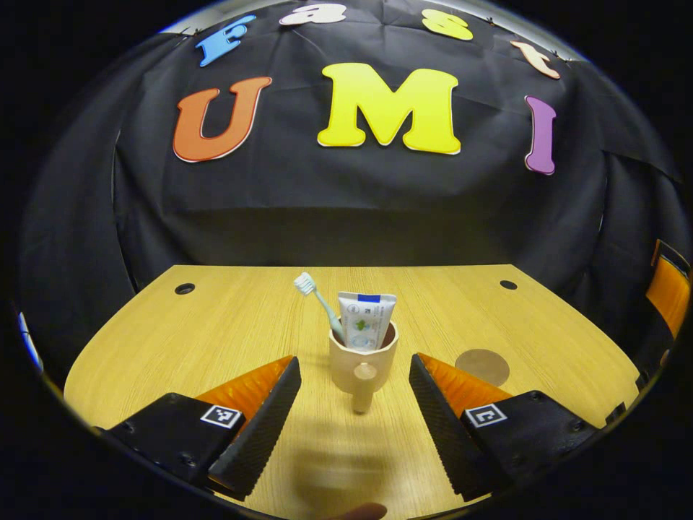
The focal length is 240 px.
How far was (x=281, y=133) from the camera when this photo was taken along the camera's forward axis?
1.410 ft

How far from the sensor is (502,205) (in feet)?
1.60

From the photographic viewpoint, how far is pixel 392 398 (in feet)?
0.71

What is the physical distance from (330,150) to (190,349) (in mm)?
496

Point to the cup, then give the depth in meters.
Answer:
(363, 361), 0.190 meters

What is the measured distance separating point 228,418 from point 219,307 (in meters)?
0.36

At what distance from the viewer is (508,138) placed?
397mm

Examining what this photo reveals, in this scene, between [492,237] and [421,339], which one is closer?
[421,339]

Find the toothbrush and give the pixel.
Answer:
(318, 300)

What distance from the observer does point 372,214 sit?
0.50m

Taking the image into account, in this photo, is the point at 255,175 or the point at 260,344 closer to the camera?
the point at 260,344

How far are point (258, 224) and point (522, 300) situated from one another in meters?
0.65

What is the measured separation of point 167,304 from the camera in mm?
354

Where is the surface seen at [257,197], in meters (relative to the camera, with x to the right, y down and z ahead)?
(-0.204, -0.161, 0.481)

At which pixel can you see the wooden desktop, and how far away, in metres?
(239, 325), 0.329 metres

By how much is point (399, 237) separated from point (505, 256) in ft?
1.13

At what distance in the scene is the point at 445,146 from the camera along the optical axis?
0.43 metres

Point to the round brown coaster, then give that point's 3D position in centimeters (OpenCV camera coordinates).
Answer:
(481, 367), at (18.8, 17.1, 25.0)

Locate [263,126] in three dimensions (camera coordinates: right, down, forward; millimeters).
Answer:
(-194, -348, 422)

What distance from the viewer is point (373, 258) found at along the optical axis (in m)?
0.55

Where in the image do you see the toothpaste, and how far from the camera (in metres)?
(365, 320), 0.173 metres
